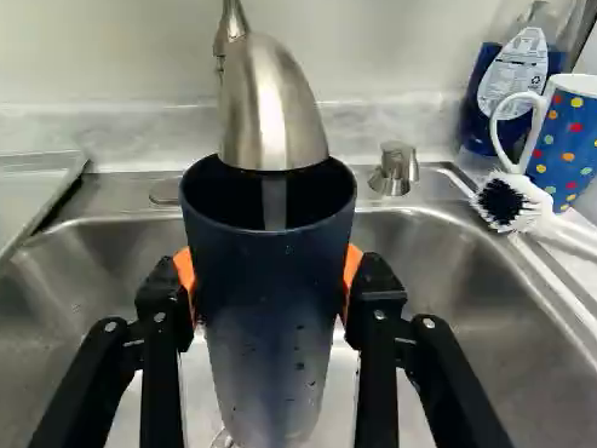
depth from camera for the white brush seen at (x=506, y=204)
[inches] 12.0 in
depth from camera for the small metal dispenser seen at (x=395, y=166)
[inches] 14.2 in
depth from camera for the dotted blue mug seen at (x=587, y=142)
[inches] 11.1 in
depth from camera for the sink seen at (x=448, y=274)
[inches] 13.8 in
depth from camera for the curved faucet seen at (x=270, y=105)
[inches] 4.9 in
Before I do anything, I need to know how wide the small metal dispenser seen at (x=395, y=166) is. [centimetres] 4.9 cm
